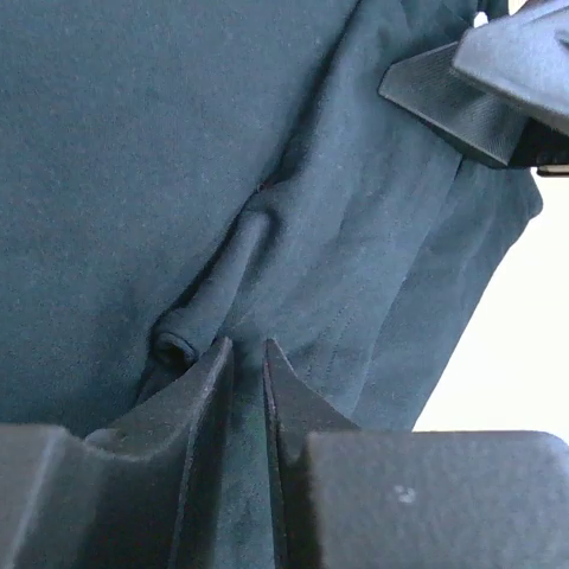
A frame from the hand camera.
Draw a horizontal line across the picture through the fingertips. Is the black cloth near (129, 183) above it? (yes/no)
Yes
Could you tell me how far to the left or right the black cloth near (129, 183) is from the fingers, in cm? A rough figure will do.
left: 3
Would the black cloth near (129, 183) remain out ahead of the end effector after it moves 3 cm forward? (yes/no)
No
